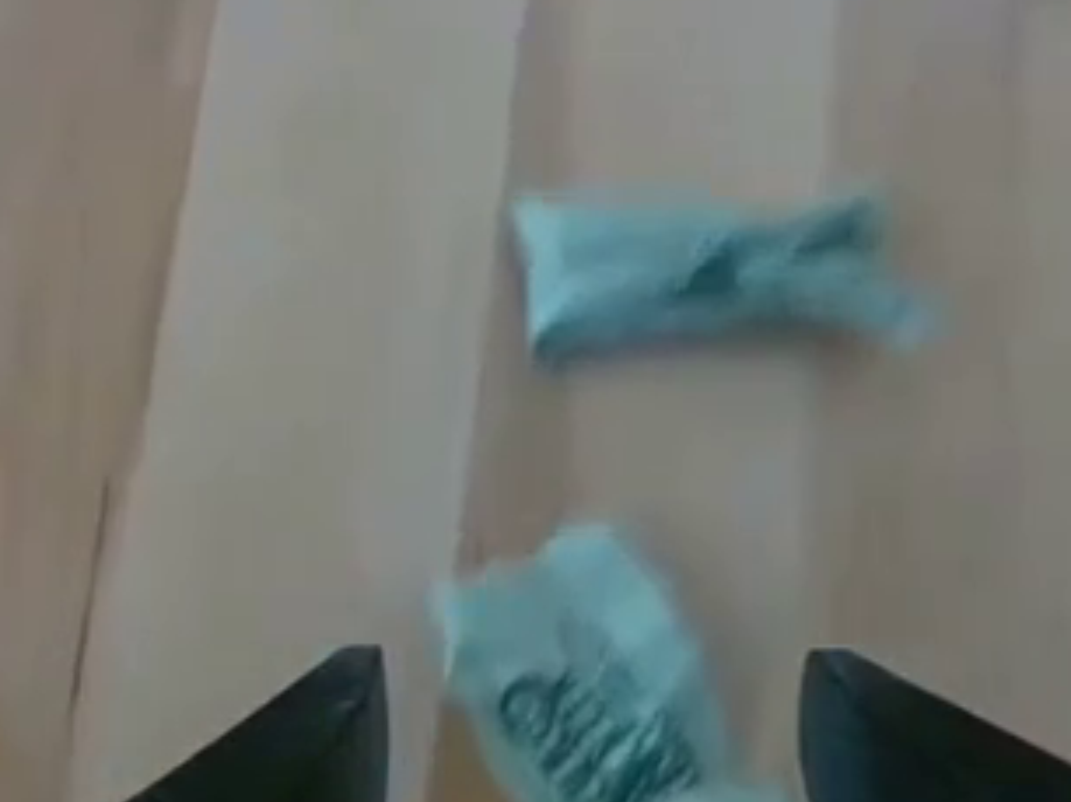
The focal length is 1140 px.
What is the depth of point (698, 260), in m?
0.147
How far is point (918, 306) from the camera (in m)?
0.160
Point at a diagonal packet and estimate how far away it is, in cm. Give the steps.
Position in the image: (600, 737)
Opposite edges: (509, 795), (709, 686)
Size in the image = sqrt((709 - 509)^2 + (795 - 686)^2) = 228 px
Physical size: about 2.8 cm
Depth = focal length * physical size / size in the image = 1140 * 2.8 / 228 = 14.0 cm
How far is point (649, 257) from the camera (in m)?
0.148
